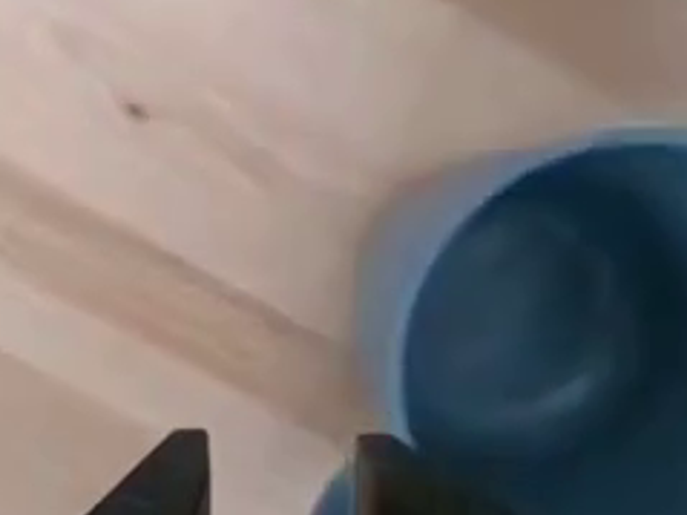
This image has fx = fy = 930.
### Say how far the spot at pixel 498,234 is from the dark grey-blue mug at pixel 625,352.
The segment joining the spot at pixel 498,234 and the dark grey-blue mug at pixel 625,352 has a length of 1.8 in.

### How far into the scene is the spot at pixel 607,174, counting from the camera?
From the lens, the spot at pixel 607,174 is about 8.8 in away.

